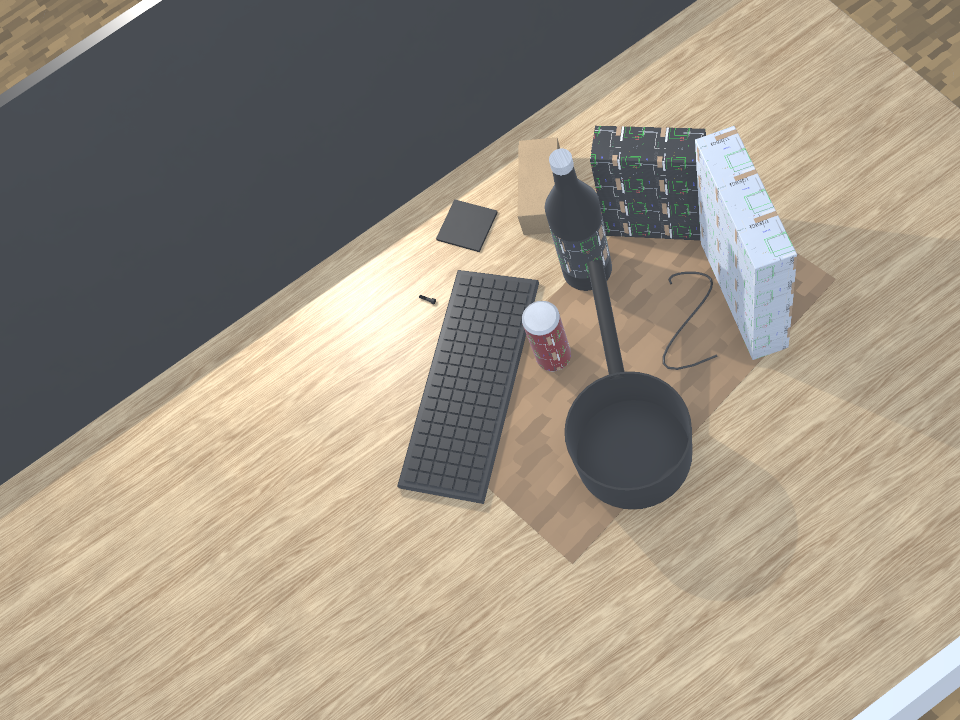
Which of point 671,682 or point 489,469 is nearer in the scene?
point 671,682

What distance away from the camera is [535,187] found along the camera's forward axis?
1.78 m

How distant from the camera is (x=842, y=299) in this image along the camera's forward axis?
5.480 feet

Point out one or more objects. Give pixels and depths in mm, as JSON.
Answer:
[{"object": "keyboard", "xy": [468, 387], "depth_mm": 1713}, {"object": "box", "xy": [647, 181], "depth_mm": 1628}]

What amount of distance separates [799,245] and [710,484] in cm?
39.4

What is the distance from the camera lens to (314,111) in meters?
1.86

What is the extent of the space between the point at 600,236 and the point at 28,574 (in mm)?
994

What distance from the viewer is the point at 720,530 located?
1.57 m

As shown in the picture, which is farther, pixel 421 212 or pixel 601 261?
pixel 421 212

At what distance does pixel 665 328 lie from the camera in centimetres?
170.6

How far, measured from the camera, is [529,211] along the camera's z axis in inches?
69.60

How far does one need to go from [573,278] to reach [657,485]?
1.200 ft

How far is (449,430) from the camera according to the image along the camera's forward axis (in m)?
1.69

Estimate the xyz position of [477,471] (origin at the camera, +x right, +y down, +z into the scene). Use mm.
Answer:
(-4, 159, 1656)

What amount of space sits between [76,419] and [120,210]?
495 millimetres

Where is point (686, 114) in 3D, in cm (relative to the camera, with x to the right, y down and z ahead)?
(33.0, -39.2, 185.2)

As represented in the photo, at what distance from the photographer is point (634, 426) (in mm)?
1649

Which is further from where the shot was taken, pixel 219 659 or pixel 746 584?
pixel 219 659
